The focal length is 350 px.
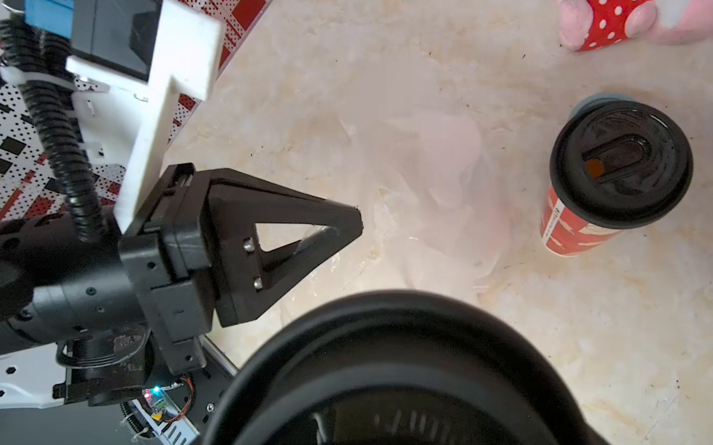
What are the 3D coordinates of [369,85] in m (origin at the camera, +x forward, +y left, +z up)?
(0.535, -0.024, 0.187)

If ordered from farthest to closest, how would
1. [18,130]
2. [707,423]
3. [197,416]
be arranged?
[18,130], [197,416], [707,423]

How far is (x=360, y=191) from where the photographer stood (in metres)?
0.492

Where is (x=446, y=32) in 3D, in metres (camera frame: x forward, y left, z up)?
(0.517, -0.133, 0.254)

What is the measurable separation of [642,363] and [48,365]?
582 mm

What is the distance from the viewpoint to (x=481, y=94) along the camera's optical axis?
472 millimetres

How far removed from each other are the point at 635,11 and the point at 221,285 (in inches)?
18.94

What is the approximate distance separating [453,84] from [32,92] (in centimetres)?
45.0

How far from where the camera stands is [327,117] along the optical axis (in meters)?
0.544

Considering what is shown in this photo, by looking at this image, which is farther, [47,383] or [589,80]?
[589,80]

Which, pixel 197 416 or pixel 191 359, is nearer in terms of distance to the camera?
pixel 191 359

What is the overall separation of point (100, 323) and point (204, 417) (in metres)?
0.361

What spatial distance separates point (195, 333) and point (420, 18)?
1.732 feet

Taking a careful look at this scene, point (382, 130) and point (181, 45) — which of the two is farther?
point (382, 130)

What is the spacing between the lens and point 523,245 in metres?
0.400

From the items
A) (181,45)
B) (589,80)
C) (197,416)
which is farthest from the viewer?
(197,416)

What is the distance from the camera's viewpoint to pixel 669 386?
0.315m

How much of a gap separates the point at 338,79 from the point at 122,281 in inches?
18.02

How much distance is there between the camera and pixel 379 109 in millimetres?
518

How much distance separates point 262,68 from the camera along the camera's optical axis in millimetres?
615

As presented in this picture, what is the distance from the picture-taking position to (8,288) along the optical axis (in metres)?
0.148

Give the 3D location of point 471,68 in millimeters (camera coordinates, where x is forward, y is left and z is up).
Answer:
(488, -162, 198)

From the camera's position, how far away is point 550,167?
0.836 ft
